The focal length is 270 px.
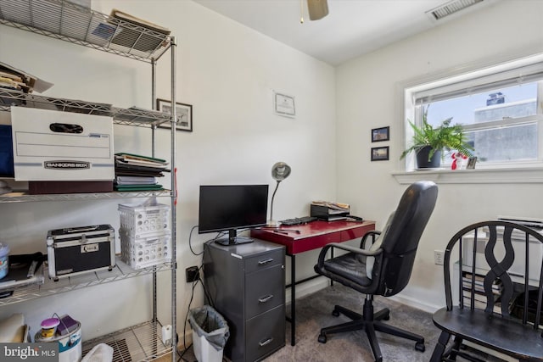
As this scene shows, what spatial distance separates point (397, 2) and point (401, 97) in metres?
0.85

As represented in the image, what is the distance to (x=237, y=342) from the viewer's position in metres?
1.70

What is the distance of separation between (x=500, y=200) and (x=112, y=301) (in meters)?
2.83

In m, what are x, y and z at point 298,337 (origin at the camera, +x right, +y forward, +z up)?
(0.20, 2.01, -1.17)

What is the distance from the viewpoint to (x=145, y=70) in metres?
1.78

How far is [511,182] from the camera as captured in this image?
2010mm

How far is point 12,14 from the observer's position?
1.28 metres

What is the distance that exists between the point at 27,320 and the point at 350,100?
3.16 m

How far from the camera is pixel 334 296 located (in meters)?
2.72

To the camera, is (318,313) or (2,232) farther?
(318,313)

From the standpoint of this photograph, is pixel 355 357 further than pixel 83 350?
Yes

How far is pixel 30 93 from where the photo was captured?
1.13 m

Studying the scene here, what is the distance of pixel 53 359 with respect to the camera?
4.01 ft

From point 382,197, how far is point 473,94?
118 cm

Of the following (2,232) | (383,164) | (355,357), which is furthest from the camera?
(383,164)

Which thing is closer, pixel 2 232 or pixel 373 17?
pixel 2 232

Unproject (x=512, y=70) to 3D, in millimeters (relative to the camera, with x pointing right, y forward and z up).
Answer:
(1892, 2117, 868)

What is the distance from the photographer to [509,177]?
201 centimetres

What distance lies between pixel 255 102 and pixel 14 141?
170 centimetres

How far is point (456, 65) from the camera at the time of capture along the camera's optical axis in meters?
2.27

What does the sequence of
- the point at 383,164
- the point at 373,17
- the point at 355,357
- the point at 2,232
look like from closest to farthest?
the point at 2,232 < the point at 355,357 < the point at 373,17 < the point at 383,164

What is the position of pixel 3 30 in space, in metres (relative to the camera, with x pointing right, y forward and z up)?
(-1.34, 1.35, 0.75)

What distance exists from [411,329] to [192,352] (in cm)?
167
